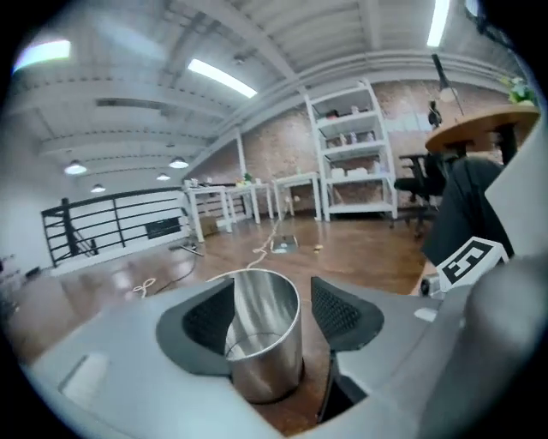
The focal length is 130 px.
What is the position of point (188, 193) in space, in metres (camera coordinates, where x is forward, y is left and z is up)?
(1.553, 1.142, 0.306)

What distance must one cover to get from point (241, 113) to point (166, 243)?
10.816 feet

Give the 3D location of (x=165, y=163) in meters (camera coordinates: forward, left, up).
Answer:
(4.360, 4.613, 2.260)

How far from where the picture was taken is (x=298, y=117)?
2.316 metres

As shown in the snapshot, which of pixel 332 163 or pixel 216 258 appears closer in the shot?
pixel 216 258

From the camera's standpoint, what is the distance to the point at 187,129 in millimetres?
3010

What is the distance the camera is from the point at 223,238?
1.709 m

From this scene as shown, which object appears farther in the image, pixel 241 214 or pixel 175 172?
pixel 175 172

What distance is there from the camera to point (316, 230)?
4.962ft

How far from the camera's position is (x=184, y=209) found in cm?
171.0

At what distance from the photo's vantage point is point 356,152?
164.7 cm

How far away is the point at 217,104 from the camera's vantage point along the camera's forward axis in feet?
7.727

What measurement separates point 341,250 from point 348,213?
58.12 inches

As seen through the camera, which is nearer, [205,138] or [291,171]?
[291,171]

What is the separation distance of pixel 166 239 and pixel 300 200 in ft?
8.983

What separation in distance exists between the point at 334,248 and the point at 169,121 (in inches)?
164.14

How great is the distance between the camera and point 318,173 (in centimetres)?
206.8

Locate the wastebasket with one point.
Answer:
(265, 344)
